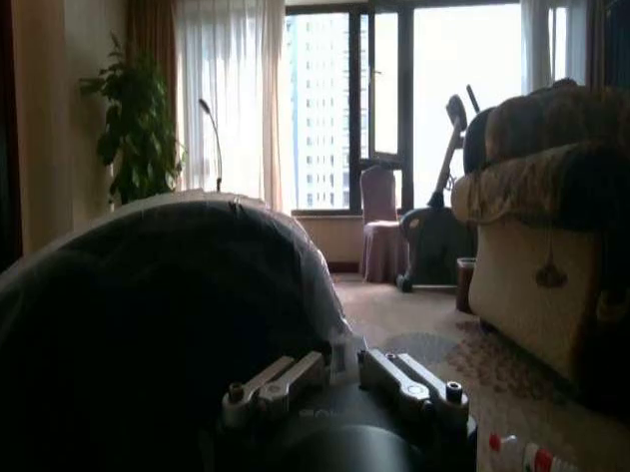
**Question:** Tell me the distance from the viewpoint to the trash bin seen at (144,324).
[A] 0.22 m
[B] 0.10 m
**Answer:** A

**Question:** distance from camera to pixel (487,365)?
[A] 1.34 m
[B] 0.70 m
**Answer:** A

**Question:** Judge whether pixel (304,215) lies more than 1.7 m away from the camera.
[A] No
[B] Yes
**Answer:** B

